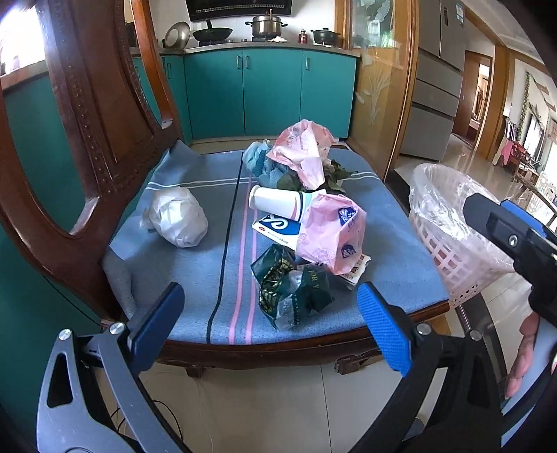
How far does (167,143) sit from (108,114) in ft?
0.554

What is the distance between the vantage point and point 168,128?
359 millimetres

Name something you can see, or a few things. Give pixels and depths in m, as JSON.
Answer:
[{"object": "basket", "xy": [449, 223], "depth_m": 0.208}, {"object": "dark green wrapper", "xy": [292, 289], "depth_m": 0.153}, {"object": "paper cup", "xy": [275, 202], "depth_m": 0.236}, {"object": "white crumpled bag", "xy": [178, 216], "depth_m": 0.219}, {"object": "blue-and-white packet", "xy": [279, 227], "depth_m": 0.249}, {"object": "pink bag", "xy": [331, 233], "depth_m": 0.179}]

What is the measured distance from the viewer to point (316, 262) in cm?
18.2

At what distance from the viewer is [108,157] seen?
19.2cm

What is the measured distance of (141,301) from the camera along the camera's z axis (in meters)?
0.188

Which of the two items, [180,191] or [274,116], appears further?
[274,116]

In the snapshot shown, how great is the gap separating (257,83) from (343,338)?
157.7 cm

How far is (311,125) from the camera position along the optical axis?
28.6 cm

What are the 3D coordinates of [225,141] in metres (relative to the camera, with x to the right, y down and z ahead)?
(-0.349, -0.648, 1.571)

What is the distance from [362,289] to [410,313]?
0.141 meters

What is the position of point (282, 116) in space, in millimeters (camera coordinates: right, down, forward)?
(98, -816, 1479)

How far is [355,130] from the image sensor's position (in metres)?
1.471

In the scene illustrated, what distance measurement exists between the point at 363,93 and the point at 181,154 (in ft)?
4.769

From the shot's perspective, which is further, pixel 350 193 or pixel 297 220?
pixel 350 193

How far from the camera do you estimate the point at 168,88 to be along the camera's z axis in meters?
0.351

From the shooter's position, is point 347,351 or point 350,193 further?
point 350,193

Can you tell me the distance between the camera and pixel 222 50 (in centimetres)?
108.1
